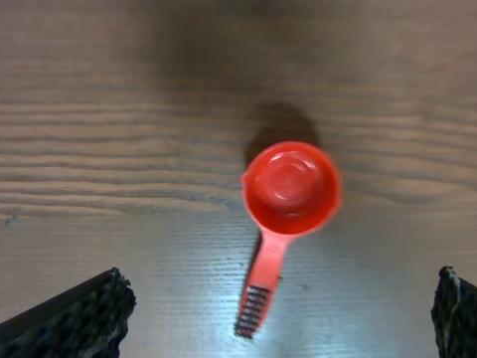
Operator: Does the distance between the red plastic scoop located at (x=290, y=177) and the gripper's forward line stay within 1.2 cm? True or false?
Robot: false
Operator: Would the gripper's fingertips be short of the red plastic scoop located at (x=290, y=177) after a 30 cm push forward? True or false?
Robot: false
